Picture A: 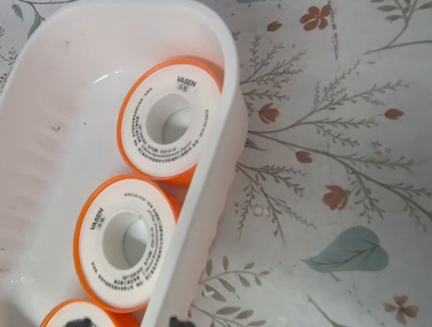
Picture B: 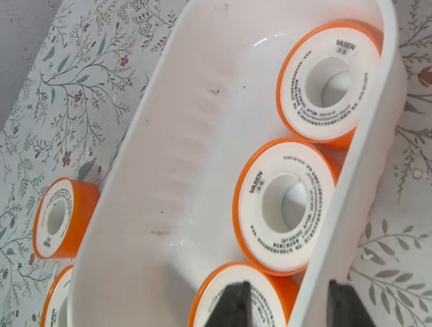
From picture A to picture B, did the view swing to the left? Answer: yes
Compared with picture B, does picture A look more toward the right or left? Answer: right
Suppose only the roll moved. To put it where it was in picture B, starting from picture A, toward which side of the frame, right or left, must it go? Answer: right
